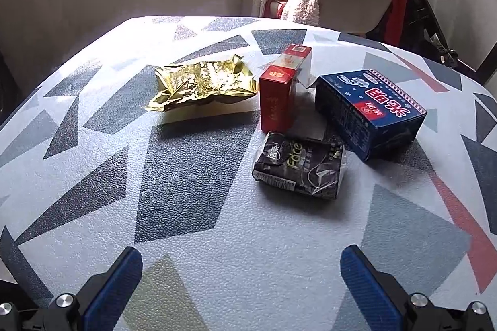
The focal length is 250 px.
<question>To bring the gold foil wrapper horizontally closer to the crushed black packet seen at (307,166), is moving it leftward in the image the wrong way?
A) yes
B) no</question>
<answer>A</answer>
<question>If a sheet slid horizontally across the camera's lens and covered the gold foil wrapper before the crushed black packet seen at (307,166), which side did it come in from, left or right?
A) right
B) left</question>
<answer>B</answer>
